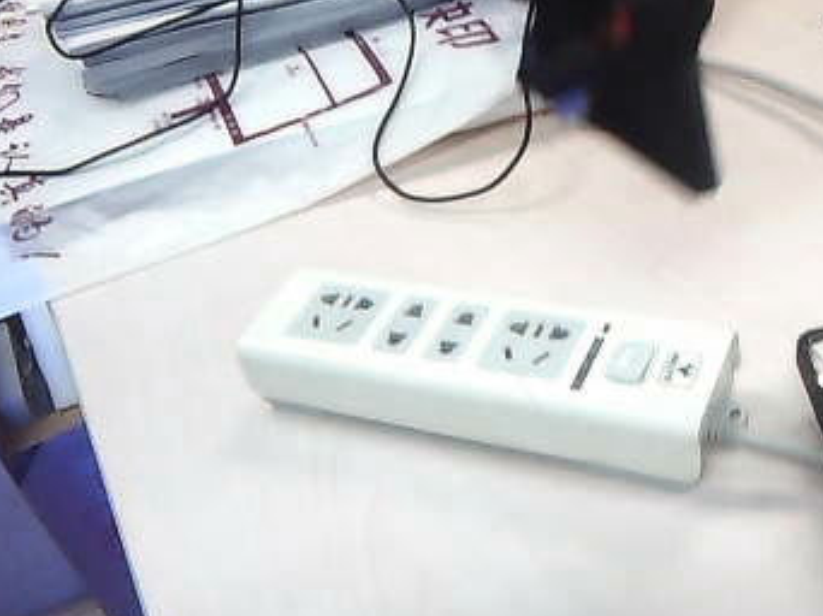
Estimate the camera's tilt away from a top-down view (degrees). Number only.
52
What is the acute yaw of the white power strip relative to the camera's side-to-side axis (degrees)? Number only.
27
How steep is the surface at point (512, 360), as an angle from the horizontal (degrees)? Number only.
1
